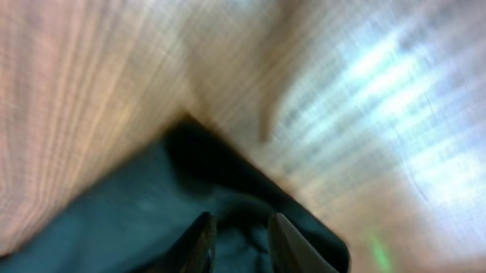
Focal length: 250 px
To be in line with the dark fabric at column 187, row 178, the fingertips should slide 1 inch to the left.
